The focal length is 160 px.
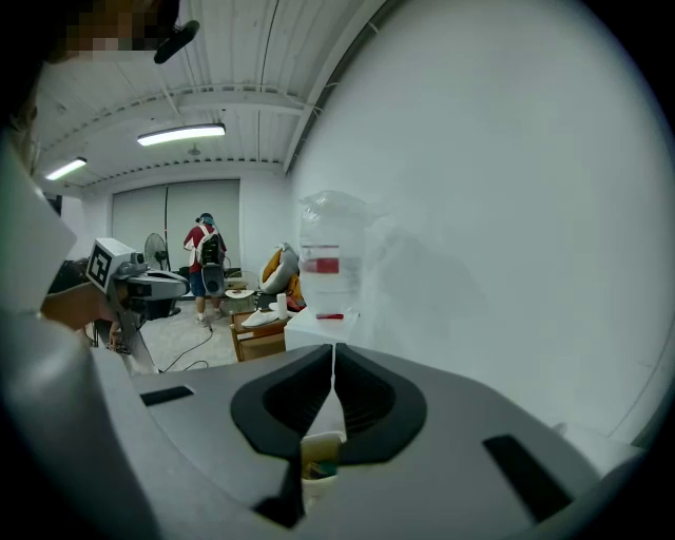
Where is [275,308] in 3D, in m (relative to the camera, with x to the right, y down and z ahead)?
(-0.475, 0.324, 1.144)

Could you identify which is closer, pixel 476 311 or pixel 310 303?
pixel 476 311

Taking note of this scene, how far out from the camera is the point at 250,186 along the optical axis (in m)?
2.90

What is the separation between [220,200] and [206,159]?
3.097 feet

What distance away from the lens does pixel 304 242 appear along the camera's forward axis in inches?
24.36

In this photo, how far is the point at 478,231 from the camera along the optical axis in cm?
35.6

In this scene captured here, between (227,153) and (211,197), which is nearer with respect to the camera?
(227,153)

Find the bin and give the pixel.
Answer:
(320, 456)

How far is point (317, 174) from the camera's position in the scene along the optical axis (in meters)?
1.55

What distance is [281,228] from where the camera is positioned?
3.25m

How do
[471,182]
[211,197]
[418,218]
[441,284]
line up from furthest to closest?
[211,197] → [418,218] → [441,284] → [471,182]

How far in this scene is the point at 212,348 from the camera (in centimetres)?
144.1

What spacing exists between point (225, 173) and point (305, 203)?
350.2cm

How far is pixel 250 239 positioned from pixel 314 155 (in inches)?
87.46

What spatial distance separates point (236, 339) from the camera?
817 mm

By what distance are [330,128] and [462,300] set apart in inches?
66.10

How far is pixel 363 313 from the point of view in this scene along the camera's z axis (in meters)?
0.92

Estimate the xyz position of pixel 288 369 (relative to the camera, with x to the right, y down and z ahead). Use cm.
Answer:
(-2.6, 5.4, 7.2)
